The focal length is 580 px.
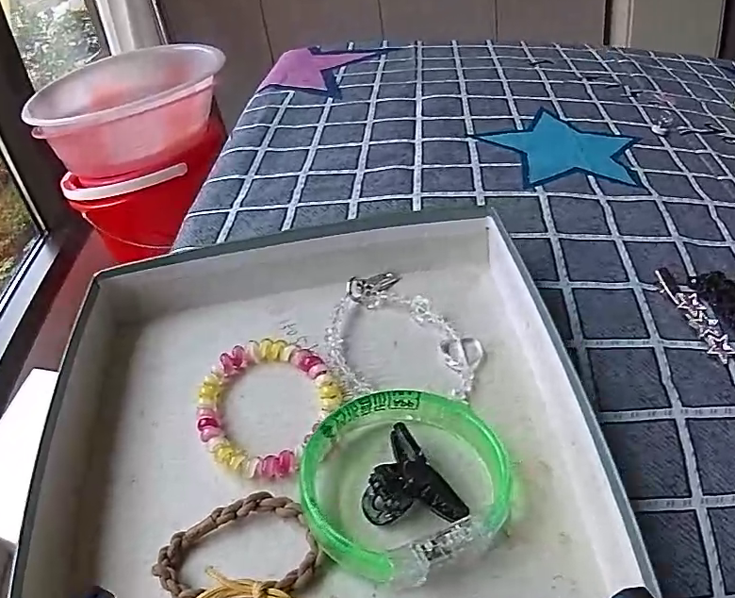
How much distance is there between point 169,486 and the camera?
21.7cm

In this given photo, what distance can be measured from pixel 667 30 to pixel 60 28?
1.449m

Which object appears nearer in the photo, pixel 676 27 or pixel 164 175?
pixel 164 175

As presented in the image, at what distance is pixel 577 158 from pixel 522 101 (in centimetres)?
11.1

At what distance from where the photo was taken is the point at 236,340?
27.7cm

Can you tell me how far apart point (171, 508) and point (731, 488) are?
0.227m

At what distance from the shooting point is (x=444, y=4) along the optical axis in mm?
1324

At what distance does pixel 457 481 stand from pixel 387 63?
0.493 m

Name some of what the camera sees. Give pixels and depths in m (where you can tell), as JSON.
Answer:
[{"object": "clear crystal bracelet", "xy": [403, 336]}, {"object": "green bangle", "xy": [408, 482]}, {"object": "pink-and-yellow bead bracelet", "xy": [262, 402]}, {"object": "brown braided band", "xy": [236, 543]}, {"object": "tray", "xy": [554, 345], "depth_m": 0.218}]

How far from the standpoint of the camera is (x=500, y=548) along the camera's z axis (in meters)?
0.185

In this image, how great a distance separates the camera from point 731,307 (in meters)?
0.259

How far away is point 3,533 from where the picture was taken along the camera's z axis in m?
0.608

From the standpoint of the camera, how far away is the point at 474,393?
0.781ft

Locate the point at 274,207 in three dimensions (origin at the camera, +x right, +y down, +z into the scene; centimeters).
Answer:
(-5.9, -6.0, 37.3)

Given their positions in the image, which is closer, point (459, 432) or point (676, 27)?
point (459, 432)

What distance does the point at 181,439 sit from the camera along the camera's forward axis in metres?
0.234

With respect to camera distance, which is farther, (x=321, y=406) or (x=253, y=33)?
(x=253, y=33)

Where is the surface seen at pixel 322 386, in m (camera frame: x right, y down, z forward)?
(-0.019, 0.036, 0.240)
